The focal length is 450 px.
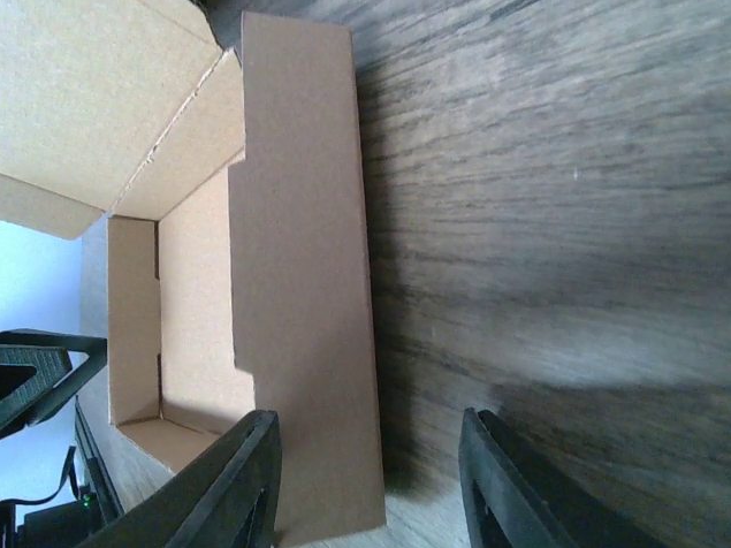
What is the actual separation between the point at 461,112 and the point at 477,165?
14 mm

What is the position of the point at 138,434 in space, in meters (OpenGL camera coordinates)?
(-0.124, -0.088, -0.243)

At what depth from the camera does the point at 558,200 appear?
0.085 m

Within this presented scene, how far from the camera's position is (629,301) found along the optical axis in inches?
2.95

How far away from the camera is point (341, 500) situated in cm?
10.4

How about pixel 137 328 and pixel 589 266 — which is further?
pixel 137 328

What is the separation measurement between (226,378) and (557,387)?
15.7 cm

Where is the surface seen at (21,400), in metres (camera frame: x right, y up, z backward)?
(-0.202, -0.074, -0.259)

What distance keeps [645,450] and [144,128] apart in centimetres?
19.4

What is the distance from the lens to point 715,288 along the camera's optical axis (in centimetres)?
6.6

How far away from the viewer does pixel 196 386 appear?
233mm

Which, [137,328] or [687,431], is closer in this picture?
[687,431]

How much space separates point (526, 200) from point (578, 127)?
1.6cm

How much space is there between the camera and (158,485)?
1.012ft

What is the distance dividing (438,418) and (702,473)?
0.053 meters

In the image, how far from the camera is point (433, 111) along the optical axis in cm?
11.0

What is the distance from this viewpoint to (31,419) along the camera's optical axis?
0.939ft

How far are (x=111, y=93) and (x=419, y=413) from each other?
151 millimetres

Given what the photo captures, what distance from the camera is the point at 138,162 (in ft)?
0.693

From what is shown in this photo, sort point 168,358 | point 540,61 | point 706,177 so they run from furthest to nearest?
point 168,358 → point 540,61 → point 706,177

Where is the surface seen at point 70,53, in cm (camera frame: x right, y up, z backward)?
(-9.2, 6.9, -13.9)

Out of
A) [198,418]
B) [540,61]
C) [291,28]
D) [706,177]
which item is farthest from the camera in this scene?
[198,418]

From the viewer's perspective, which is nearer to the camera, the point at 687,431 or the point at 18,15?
the point at 687,431
